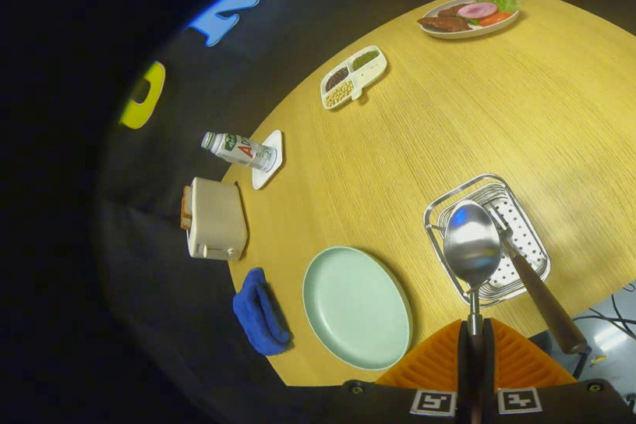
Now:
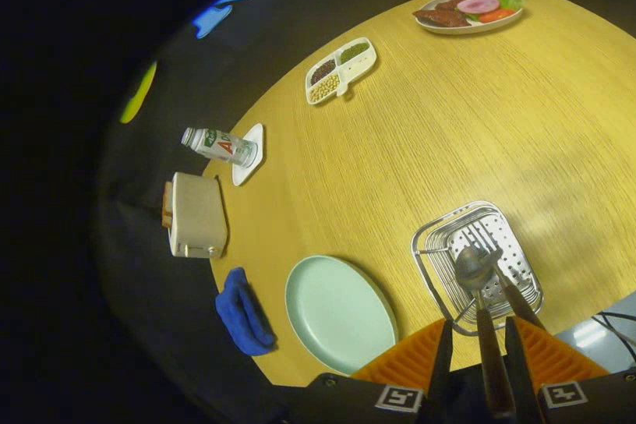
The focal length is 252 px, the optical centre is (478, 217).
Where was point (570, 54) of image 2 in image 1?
[567, 50]
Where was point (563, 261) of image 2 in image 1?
[573, 241]
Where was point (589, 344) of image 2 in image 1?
[610, 344]
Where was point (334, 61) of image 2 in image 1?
[347, 68]
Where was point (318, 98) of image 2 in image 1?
[334, 103]
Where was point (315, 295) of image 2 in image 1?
[332, 286]
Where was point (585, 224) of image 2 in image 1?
[592, 204]
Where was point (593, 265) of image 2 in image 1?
[603, 244]
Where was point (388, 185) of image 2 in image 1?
[403, 177]
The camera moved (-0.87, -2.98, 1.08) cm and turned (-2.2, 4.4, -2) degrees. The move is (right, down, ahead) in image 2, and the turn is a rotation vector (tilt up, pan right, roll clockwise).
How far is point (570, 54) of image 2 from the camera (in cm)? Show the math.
Match in image 1: (567, 50)
Lens distortion: too large to triangulate
Depth by eye ≈ 27.8 cm
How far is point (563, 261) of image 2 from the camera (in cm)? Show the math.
Match in image 1: (573, 241)
Lens distortion: too large to triangulate
Depth by eye ≈ 24.4 cm
